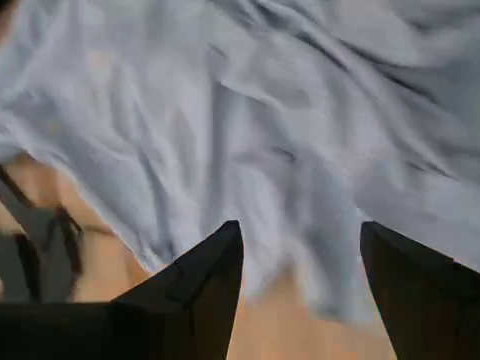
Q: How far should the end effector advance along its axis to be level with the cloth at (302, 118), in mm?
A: 114 millimeters
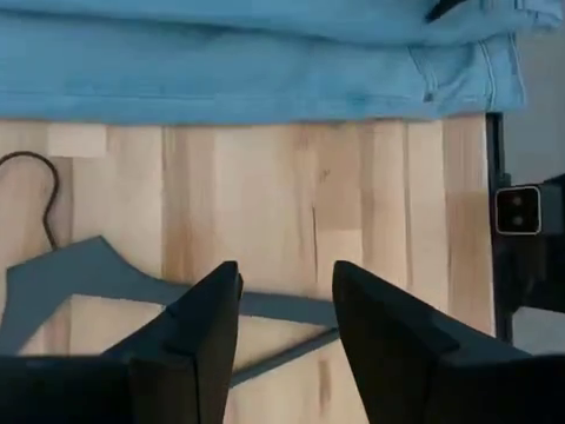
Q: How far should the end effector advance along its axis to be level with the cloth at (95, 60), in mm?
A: 230 millimeters
